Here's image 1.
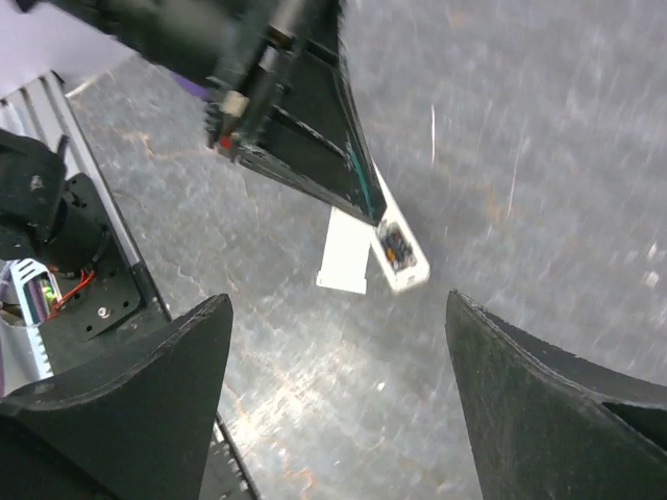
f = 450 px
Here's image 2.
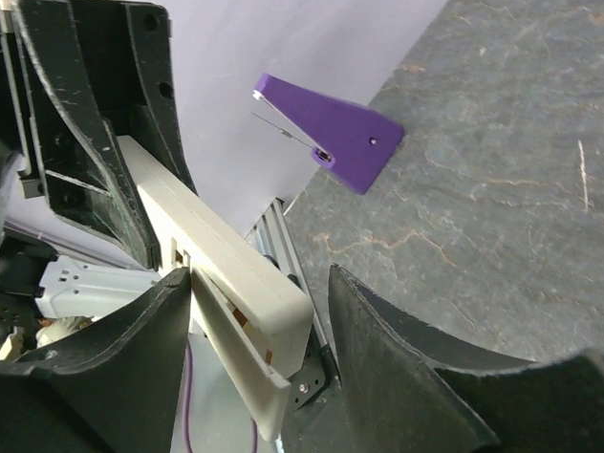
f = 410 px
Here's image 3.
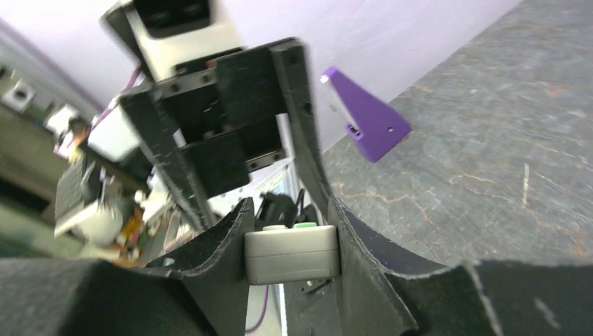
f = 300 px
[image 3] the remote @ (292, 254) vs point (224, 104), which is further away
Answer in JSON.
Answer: {"answer": "point (224, 104)"}
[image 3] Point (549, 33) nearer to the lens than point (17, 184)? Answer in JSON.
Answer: {"answer": true}
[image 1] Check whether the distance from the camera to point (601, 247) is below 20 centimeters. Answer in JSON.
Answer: {"answer": false}
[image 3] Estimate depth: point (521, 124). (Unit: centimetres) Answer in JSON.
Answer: {"answer_cm": 45.8}
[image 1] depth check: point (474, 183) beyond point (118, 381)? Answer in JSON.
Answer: {"answer": true}
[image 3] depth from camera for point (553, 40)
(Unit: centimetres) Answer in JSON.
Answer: {"answer_cm": 50.8}
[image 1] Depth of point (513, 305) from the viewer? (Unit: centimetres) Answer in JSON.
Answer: {"answer_cm": 36.6}
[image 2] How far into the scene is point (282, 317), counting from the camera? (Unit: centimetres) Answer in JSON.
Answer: {"answer_cm": 12.0}
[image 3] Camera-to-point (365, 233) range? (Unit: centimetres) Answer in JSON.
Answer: {"answer_cm": 9.6}
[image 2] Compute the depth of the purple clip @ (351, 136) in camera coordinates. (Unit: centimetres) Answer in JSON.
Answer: {"answer_cm": 55.9}
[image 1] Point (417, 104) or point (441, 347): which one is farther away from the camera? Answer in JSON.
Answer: {"answer": "point (417, 104)"}
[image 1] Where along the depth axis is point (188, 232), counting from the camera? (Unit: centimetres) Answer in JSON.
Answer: {"answer_cm": 46.2}
